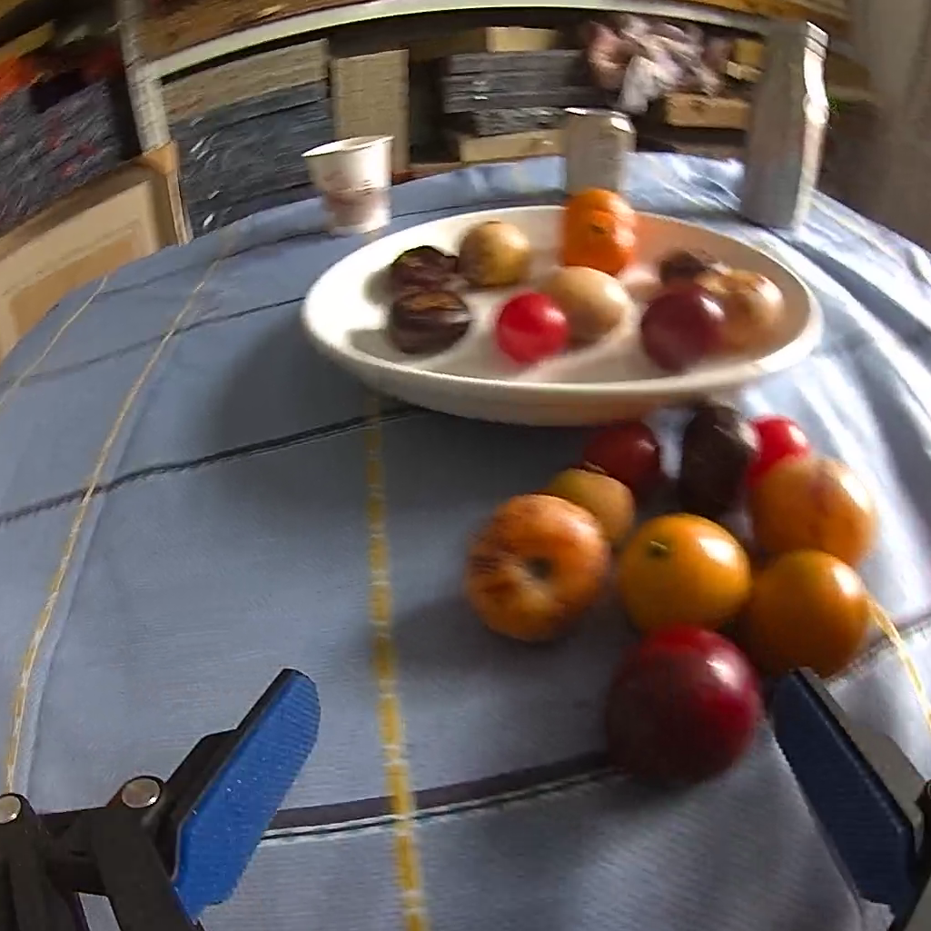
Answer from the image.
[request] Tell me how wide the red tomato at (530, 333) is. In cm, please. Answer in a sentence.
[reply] My estimate is 3.2 cm.
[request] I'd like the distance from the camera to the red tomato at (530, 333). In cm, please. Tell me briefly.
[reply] Roughly 22.7 cm.
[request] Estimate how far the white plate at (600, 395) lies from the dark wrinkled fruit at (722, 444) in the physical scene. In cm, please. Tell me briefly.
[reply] Somewhere around 4.3 cm.
